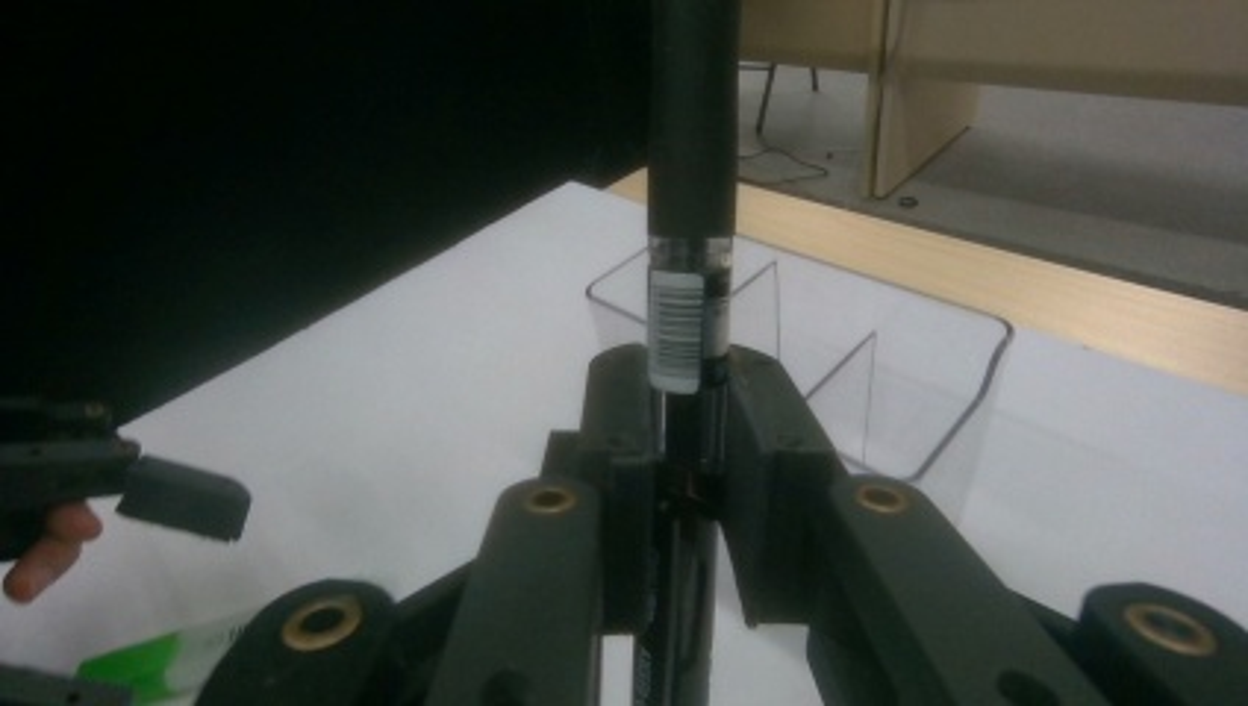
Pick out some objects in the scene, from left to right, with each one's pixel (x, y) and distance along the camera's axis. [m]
1. green object: [172, 666]; 0.245 m
2. clear plastic container: [899, 380]; 0.224 m

